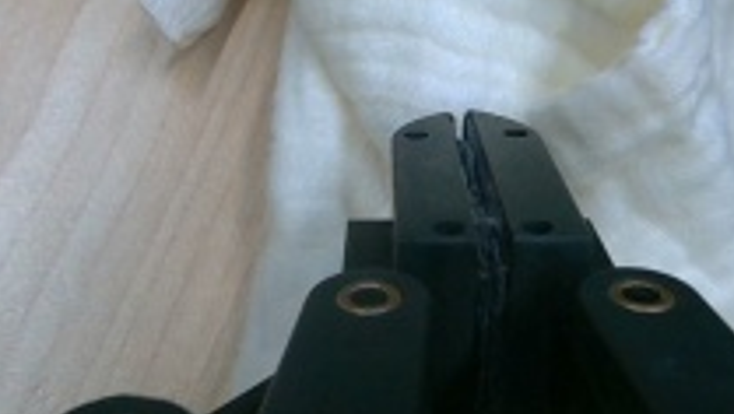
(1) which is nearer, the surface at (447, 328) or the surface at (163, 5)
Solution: the surface at (447, 328)
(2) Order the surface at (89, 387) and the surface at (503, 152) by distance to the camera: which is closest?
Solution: the surface at (503, 152)
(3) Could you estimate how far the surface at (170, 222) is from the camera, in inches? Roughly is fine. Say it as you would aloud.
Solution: five inches
